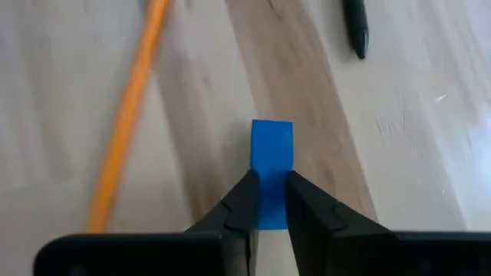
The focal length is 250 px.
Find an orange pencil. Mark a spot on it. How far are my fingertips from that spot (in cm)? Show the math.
Where the fingertips would meet: pixel (274, 181), depth ≈ 10.9 cm
Orange pencil: pixel (126, 115), depth ≈ 12.0 cm
Forward = object depth − fingertip depth = 12.0 − 10.9 = 1.1 cm
Right of the fingertips ≈ -7.0 cm
Down from the fingertips ≈ -3.0 cm
Straight-line distance = √(forward² + right² + down²) = √(1.1² + (-7.0)² + (-3.0)²) = 7.7 cm
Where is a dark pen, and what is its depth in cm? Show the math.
Location: (354, 31)
Opposite edges: (347, 30), (367, 27)
Apparent size = √((367 − 347)² + (30 − 27)²) = 20 px
Physical size ≈ 1.0 cm
Distance = focal length × physical size / apparent size = 250 × 1.0 / 20 = 12.5 cm
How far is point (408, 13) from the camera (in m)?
0.141
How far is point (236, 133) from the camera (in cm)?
12.5
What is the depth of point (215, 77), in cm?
12.8
